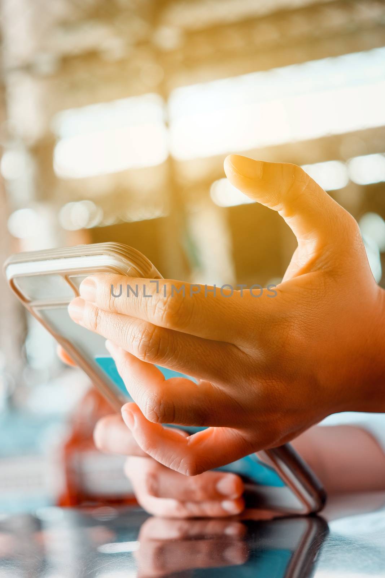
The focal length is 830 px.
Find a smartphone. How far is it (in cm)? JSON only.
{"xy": [92, 356], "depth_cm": 31.9}
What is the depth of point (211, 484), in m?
0.325
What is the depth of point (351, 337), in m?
0.273
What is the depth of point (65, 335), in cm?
31.3
